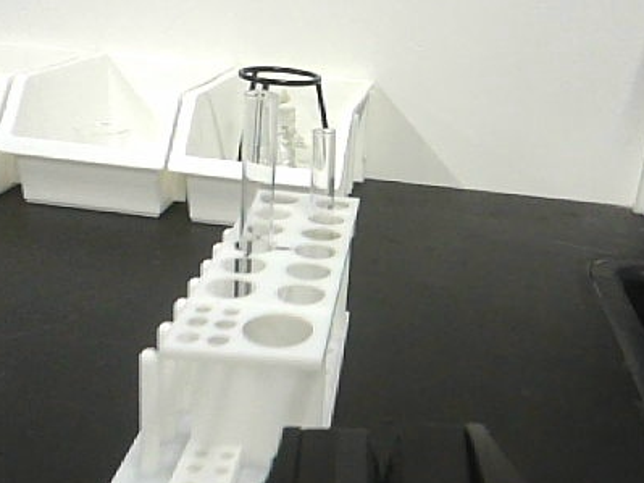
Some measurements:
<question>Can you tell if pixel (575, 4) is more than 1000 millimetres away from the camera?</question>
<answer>No</answer>
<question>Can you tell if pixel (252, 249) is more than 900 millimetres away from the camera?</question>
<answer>No</answer>
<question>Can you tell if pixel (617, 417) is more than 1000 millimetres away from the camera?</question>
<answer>No</answer>
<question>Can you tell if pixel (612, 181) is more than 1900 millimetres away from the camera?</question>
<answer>No</answer>
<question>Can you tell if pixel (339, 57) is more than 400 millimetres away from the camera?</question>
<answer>Yes</answer>
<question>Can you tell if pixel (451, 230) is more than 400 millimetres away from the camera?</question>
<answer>Yes</answer>
